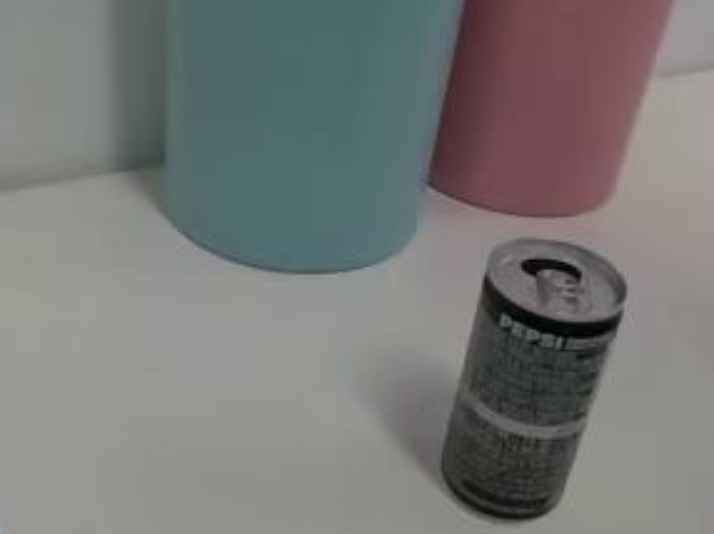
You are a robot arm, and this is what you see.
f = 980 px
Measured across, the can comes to 2.0 inches.
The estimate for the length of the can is 4.5 inches.
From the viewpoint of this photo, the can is 14.1 inches away.
